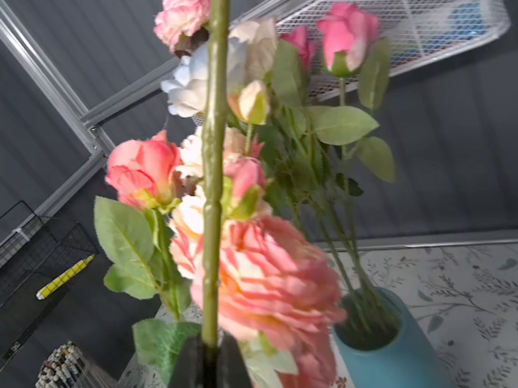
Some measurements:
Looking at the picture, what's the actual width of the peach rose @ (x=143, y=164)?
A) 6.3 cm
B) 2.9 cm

A)

